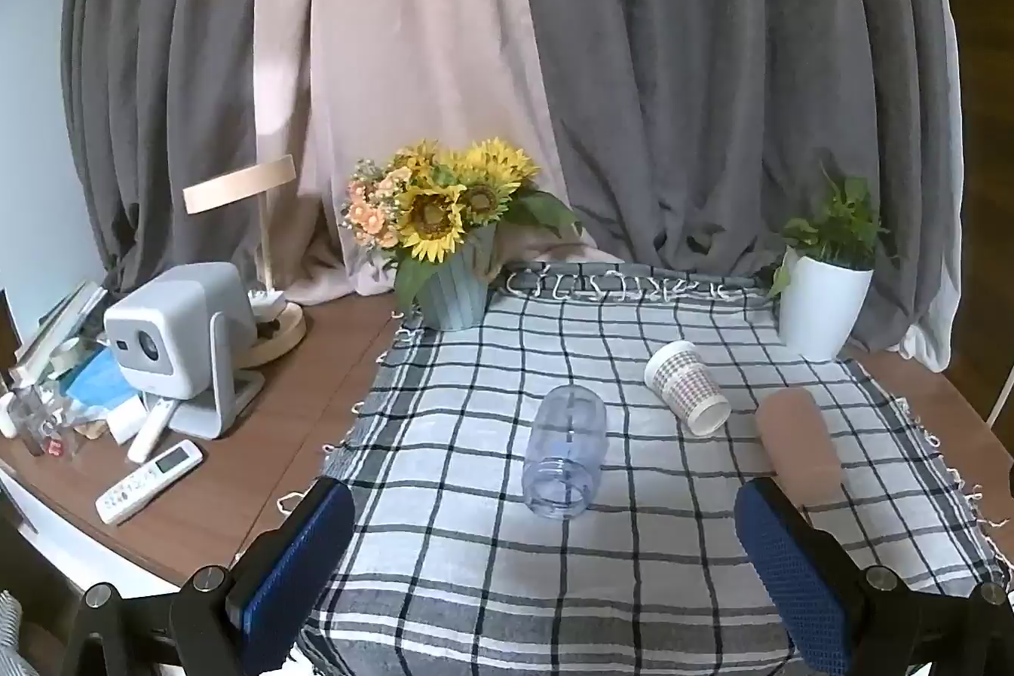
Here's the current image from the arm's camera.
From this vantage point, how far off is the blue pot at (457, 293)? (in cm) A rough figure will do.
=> 65 cm.
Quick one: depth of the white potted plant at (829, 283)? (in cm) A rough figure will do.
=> 55 cm.
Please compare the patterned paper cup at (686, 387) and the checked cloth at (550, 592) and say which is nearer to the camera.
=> The checked cloth.
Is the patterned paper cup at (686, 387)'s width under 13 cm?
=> Yes.
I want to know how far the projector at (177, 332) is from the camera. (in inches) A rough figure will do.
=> 15 in.
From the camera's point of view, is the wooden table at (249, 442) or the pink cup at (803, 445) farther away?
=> The wooden table.
